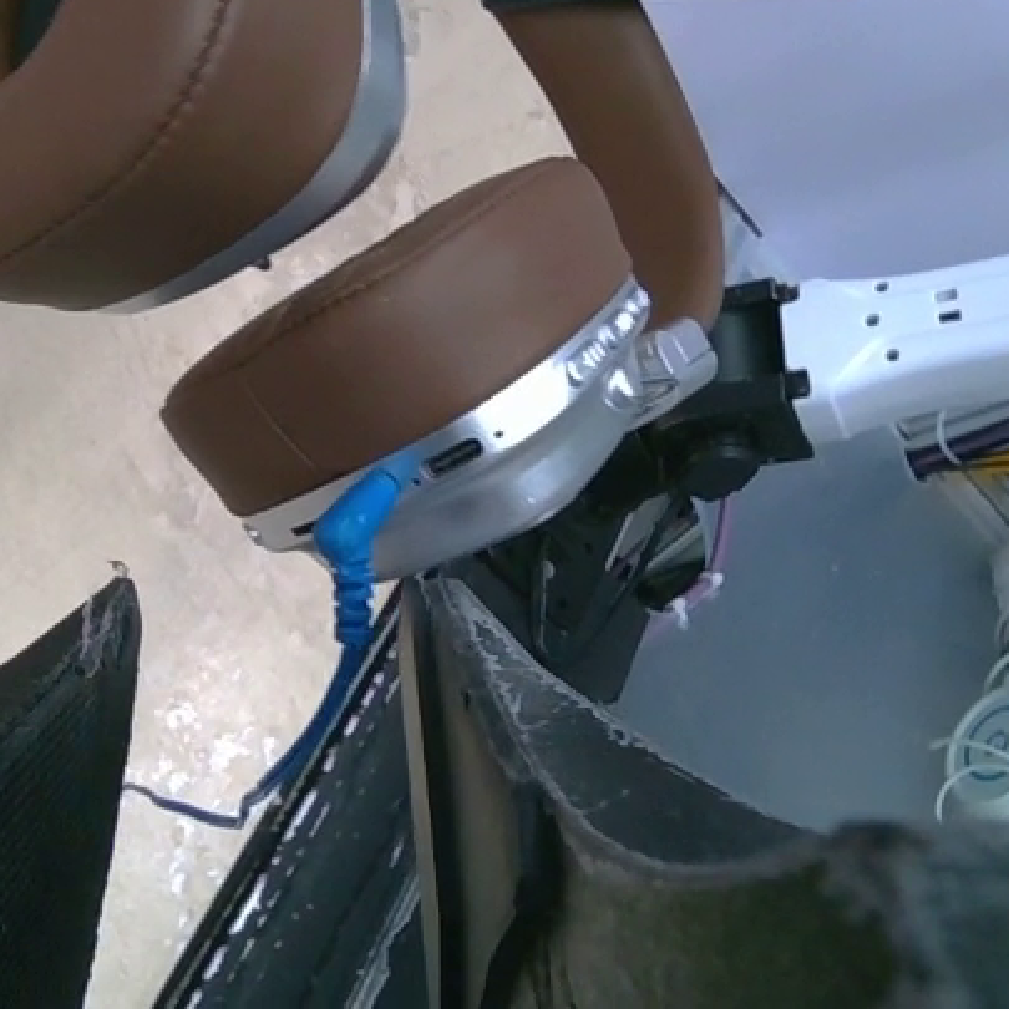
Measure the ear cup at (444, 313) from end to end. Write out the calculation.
Actual span ≈ 7.4 cm
Endpoints: (197, 467), (610, 211)
Apparent span = √((610 - 197)² + (467 - 211)²) = 486 px
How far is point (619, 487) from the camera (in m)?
0.561
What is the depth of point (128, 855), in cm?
40.6
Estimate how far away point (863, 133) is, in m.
0.710
